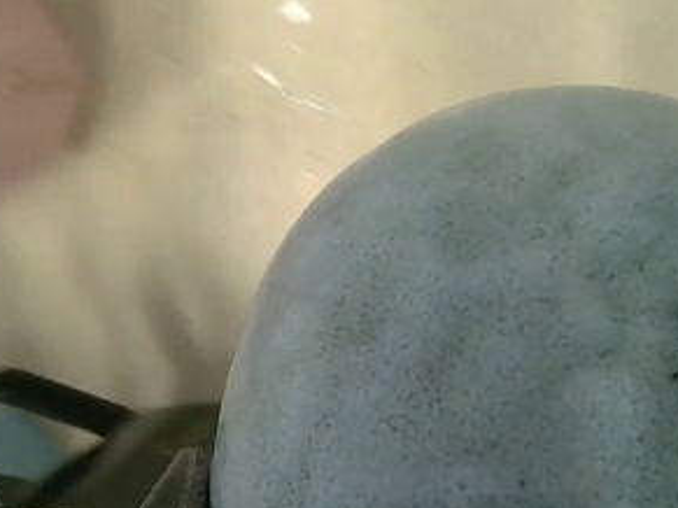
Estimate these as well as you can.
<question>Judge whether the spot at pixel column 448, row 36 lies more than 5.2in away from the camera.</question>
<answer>Yep.</answer>
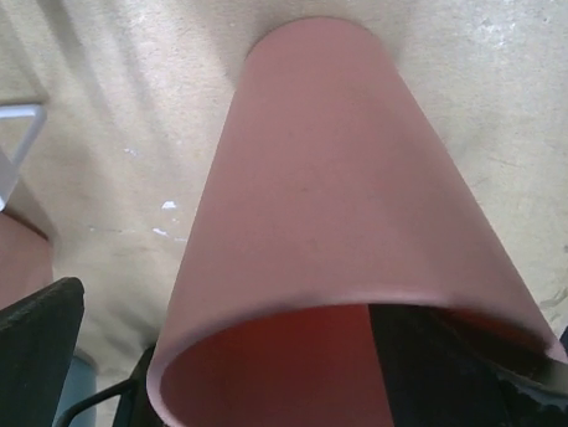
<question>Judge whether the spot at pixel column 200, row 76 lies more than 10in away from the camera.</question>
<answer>Nope.</answer>
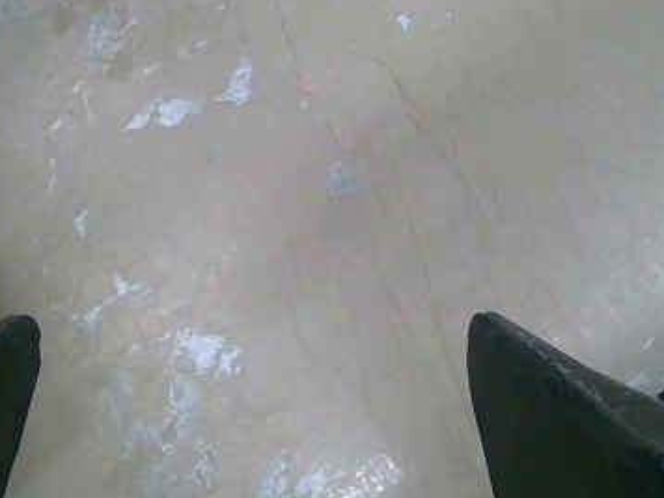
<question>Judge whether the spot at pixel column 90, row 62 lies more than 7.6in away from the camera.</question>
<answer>Yep.</answer>
